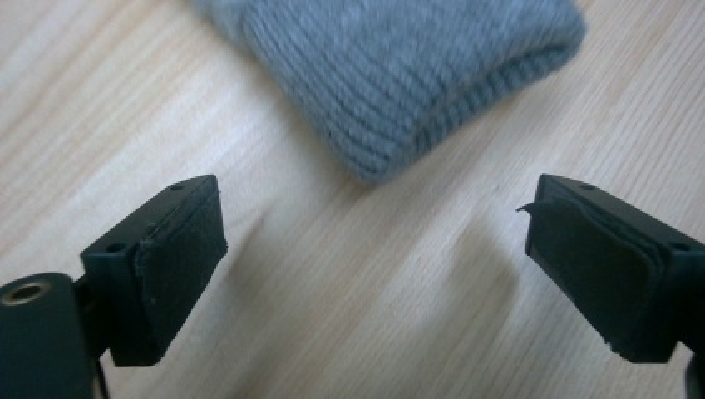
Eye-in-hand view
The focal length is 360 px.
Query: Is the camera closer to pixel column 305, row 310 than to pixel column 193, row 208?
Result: No.
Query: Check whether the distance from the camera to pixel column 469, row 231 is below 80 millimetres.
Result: No.
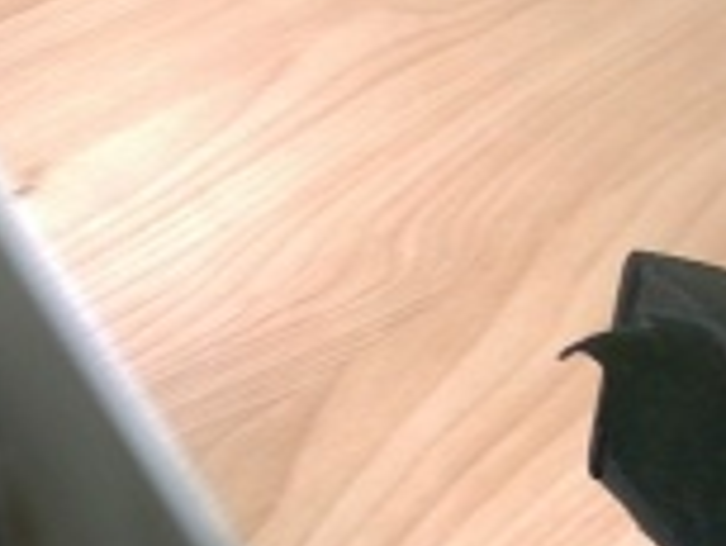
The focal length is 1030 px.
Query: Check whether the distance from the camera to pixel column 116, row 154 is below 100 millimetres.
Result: No.
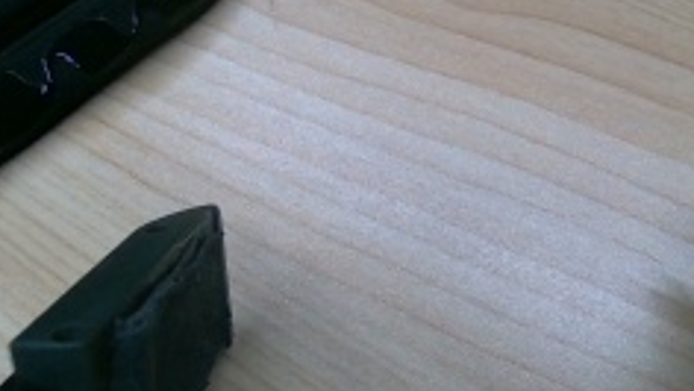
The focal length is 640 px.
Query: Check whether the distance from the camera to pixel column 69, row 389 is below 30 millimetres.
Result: No.
